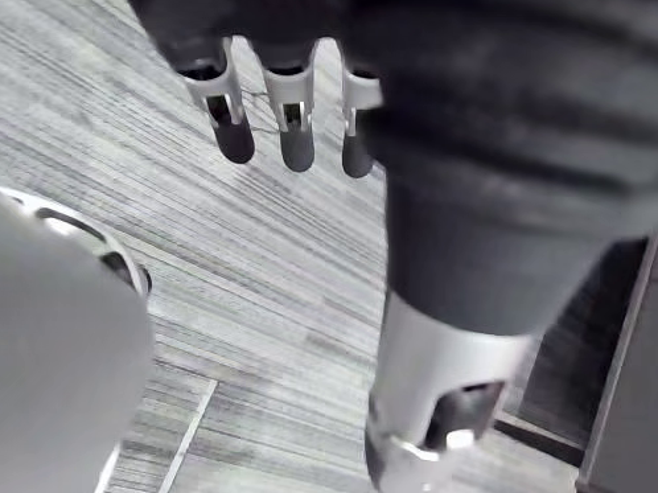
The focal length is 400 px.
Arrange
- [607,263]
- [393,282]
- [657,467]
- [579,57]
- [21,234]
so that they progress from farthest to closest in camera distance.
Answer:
[607,263]
[657,467]
[21,234]
[393,282]
[579,57]

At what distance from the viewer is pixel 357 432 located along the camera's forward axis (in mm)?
620

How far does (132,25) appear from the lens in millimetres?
517

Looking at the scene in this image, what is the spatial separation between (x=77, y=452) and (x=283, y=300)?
0.448 m

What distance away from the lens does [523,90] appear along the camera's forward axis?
0.057 metres

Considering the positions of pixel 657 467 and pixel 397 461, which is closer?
pixel 397 461

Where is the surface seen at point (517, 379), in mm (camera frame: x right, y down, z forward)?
(395, 282, 818)

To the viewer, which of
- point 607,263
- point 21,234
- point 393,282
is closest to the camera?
point 393,282

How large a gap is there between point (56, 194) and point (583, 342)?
3.469ft

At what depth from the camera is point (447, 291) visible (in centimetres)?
7.6

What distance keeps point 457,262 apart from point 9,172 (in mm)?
533

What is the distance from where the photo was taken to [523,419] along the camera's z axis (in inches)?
32.20

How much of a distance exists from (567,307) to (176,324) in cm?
84.8

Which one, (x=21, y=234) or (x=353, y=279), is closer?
(x=21, y=234)

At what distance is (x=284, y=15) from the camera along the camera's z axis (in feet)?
0.296

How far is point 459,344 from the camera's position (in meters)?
0.082

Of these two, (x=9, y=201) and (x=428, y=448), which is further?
(x=9, y=201)

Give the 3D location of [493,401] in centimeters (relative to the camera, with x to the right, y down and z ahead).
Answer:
(3.8, 3.6, 9.0)

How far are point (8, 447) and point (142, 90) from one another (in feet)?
1.648

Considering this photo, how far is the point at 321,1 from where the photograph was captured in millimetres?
81

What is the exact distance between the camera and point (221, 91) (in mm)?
152

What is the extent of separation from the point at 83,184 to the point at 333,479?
53.5 cm

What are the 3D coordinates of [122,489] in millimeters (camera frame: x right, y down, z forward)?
(-249, 293, 465)
